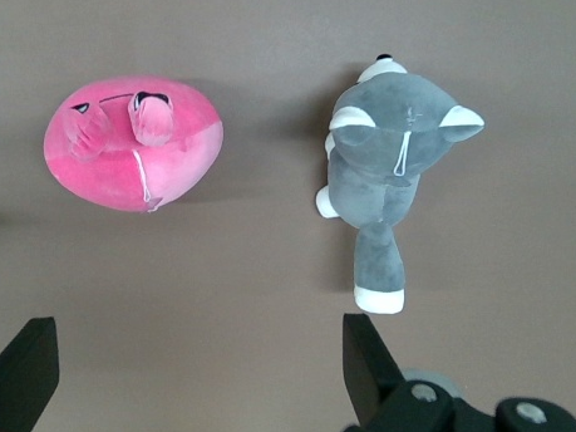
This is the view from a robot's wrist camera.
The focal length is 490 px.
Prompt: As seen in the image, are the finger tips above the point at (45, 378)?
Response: yes

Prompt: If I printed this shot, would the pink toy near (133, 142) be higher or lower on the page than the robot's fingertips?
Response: higher

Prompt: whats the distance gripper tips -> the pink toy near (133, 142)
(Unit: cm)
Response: 31.1 cm

